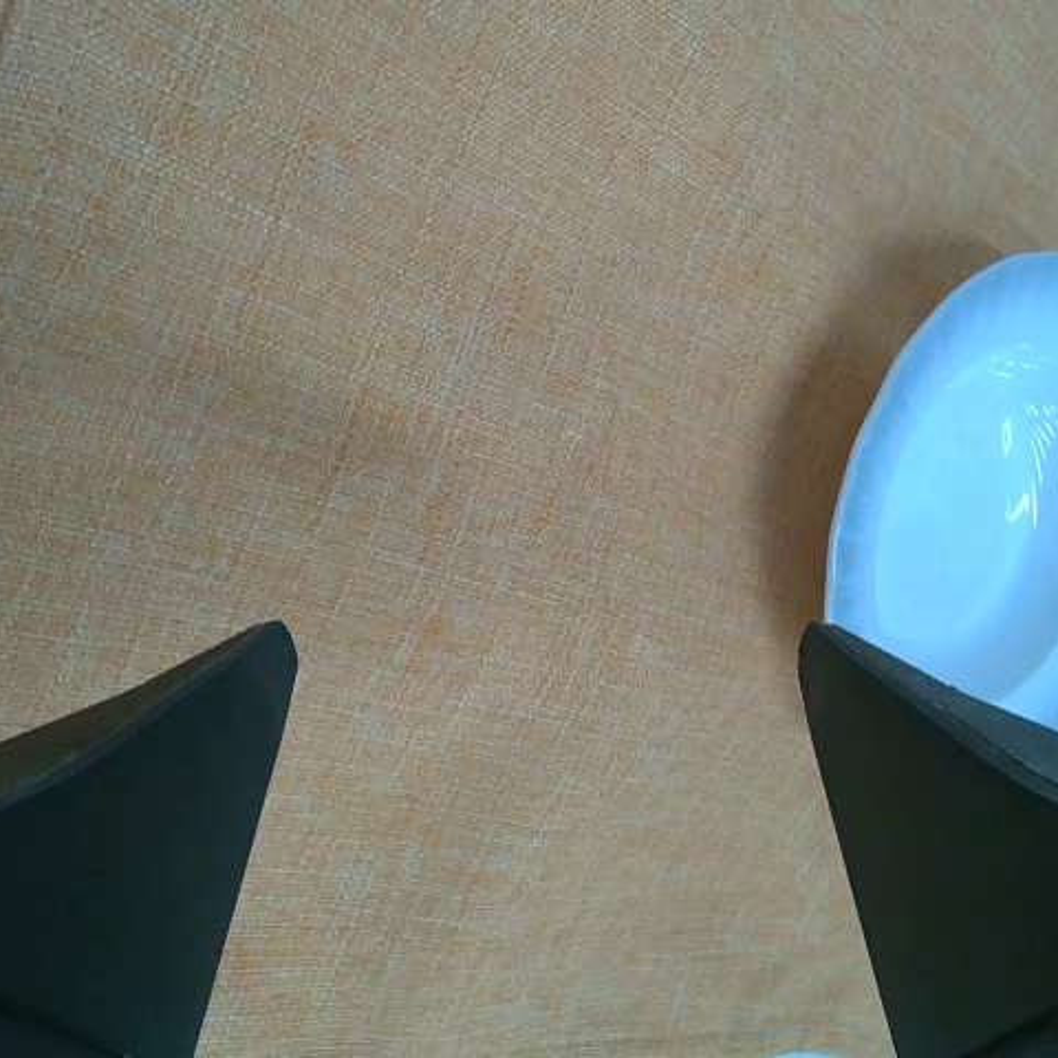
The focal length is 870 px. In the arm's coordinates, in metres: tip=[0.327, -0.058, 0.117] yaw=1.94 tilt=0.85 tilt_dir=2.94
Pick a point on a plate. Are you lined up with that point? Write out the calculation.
Plate: pixel (999, 527)
Where the gripper would land if it went straight down: (357, 546)
Offset right in the picture ≈ 0.268 m
Offset up in the picture ≈ -0.019 m (measured parallel to the ground, though from here the point appears above the landing spot)
Picture right, in the arm's axes = (cos(yaw), sin(yaw)) = (cos(1.94), sin(1.94)) = (-0.361, 0.933)
Picture up, in the arm's axes = (-sin(yaw), cos(yaw)) = (-0.933, -0.361)
Move = offset right · picture right + offset up · picture up = 0.268 · (-0.361, 0.933) + (-0.019) · (-0.933, -0.361) = (-0.079, 0.257) m
Goal = tip + move = (0.327, -0.058) + (-0.079, 0.257) = (0.248, 0.199) m
Length of the move = √((-0.079)² + 0.257²) = 0.269 m
Lined up (within 0.02 m)? 0.269 ≥ 0.02, so no
